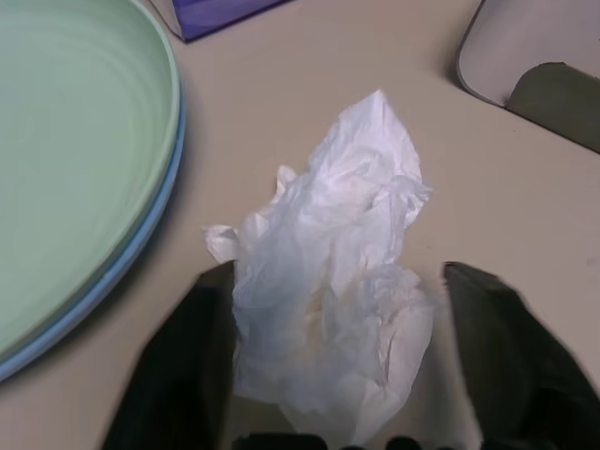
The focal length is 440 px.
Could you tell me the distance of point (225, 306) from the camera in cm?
10.8

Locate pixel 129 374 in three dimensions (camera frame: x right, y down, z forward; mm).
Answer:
(-53, 47, 135)

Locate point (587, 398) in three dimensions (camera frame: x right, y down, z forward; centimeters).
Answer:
(4.8, 2.9, 7.2)

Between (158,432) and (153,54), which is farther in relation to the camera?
(153,54)

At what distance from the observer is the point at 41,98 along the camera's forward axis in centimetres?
18.1

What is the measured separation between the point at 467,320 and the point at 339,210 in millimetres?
51

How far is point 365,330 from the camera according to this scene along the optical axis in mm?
115

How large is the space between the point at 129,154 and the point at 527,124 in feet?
0.518

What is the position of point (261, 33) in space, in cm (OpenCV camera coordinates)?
(-1.9, -9.2, 21.0)

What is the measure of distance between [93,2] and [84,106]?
4.6 centimetres

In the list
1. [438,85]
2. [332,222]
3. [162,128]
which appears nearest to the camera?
[332,222]

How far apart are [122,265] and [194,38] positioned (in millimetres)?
129

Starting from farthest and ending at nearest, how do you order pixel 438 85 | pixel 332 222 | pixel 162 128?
pixel 438 85 > pixel 162 128 > pixel 332 222

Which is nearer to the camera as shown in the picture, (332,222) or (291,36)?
(332,222)

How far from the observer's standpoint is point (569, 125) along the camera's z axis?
0.168 metres

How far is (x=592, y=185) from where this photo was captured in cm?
16.0

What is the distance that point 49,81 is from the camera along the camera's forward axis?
7.18 inches

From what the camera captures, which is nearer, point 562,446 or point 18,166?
point 562,446

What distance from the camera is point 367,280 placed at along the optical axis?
0.122m

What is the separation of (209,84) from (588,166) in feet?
0.521

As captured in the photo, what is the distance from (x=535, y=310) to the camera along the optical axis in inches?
5.44

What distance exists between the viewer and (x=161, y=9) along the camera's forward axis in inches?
8.28

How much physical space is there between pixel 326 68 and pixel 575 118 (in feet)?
0.337
